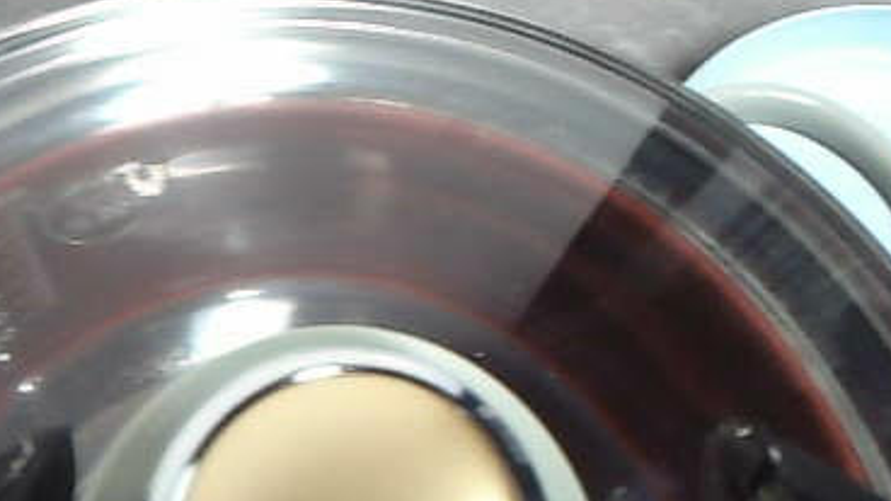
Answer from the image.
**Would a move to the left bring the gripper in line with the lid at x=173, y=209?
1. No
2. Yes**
2. Yes

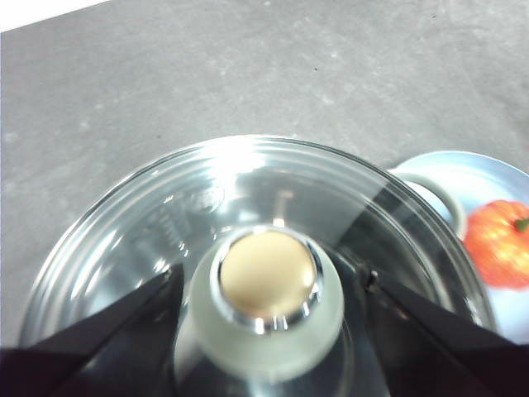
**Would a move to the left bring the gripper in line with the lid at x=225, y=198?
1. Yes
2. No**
1. Yes

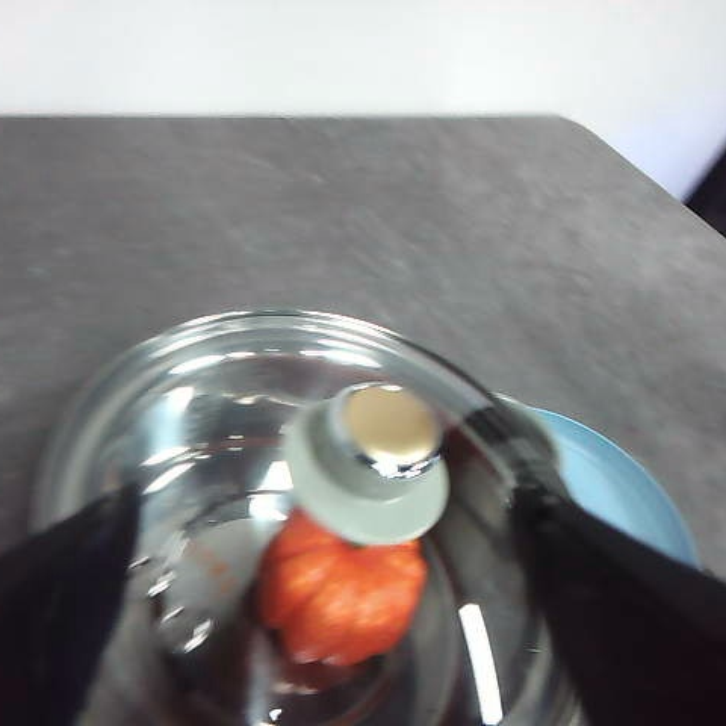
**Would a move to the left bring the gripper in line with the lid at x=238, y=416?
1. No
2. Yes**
2. Yes

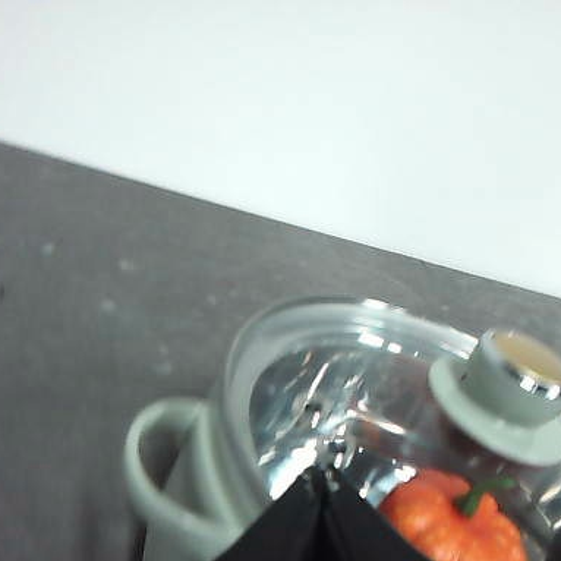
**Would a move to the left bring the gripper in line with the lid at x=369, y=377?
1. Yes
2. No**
2. No

